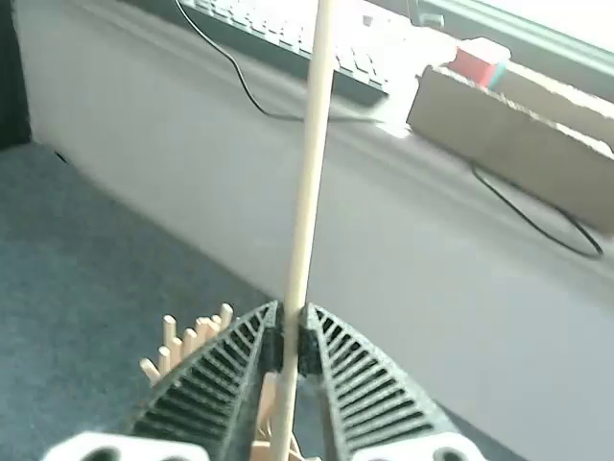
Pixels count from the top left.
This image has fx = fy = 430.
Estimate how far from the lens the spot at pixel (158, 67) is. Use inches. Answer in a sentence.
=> The estimated depth of the spot at pixel (158, 67) from the camera is 19.3 inches.
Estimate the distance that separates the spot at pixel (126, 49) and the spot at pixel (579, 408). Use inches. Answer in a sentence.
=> Taking depth into account, the spot at pixel (126, 49) and the spot at pixel (579, 408) are 24.2 inches apart.
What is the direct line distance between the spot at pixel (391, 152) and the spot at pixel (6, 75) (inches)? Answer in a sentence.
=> In the real scene, the spot at pixel (391, 152) and the spot at pixel (6, 75) are separated by 23.6 inches, point to point.
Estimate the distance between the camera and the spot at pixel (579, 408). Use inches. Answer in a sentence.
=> Along the camera's viewing axis, the spot at pixel (579, 408) is 16.4 inches out.
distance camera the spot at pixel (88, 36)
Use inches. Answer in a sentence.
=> Along the camera's viewing axis, the spot at pixel (88, 36) is 20.7 inches out.
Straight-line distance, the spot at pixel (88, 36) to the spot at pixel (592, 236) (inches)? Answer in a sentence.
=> distance from the spot at pixel (88, 36) to the spot at pixel (592, 236) is roughly 22.6 inches
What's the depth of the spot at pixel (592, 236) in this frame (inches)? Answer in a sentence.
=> The spot at pixel (592, 236) has a depth from the camera of 12.6 inches.
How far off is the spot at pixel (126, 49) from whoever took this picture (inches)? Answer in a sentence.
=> The spot at pixel (126, 49) lies at roughly 19.8 inches from the camera.
